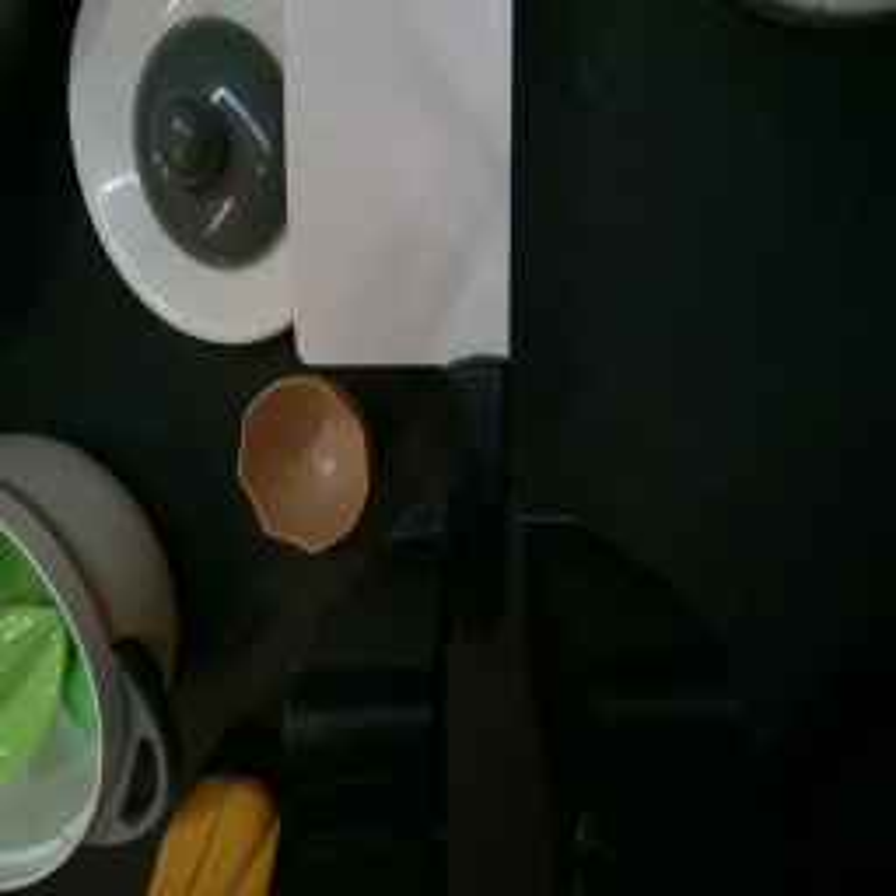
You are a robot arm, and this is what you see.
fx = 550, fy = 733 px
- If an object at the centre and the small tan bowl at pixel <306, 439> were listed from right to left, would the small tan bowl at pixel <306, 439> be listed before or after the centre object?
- after
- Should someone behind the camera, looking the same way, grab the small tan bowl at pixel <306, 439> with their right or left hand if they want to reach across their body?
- right
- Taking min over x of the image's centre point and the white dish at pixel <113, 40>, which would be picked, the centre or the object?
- the object
